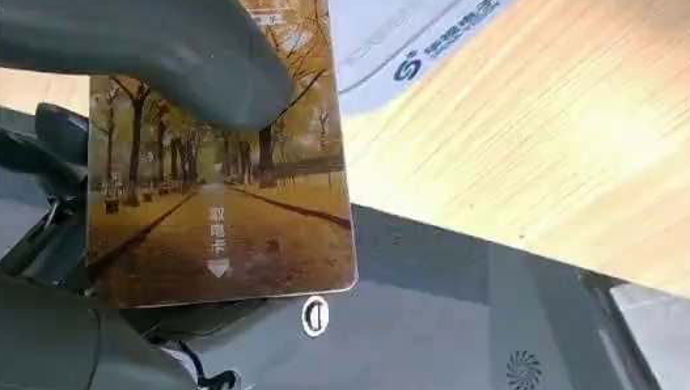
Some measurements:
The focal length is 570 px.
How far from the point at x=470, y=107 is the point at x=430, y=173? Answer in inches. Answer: 1.6 inches
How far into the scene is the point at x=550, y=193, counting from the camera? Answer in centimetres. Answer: 30.2 centimetres
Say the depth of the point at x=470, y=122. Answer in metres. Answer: 0.249 metres
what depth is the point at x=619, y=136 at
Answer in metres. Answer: 0.276 metres
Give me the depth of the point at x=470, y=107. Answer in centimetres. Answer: 24.2 centimetres
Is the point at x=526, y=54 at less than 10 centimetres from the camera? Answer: no
